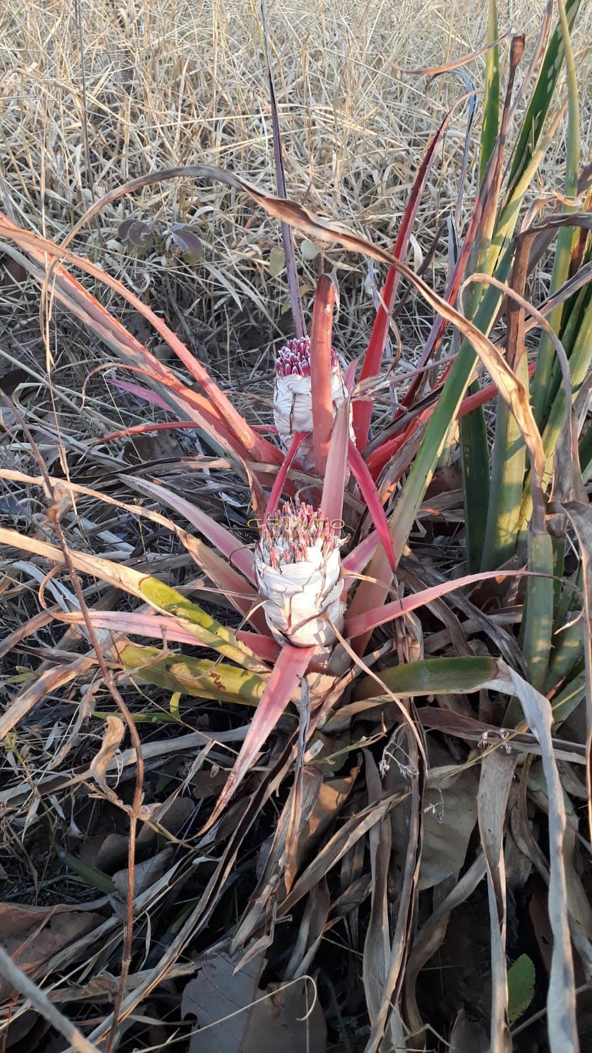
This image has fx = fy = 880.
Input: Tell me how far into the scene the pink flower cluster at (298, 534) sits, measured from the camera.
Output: 714 mm
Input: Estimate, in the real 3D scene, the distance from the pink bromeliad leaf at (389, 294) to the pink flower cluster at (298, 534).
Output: 290 mm
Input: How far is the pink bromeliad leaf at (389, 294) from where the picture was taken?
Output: 862 mm
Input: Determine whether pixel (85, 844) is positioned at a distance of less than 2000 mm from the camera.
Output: yes
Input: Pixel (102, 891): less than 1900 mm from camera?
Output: yes
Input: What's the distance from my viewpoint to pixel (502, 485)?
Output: 826 mm
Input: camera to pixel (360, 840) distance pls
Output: 811 mm
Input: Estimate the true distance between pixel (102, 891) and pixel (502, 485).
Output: 551 mm
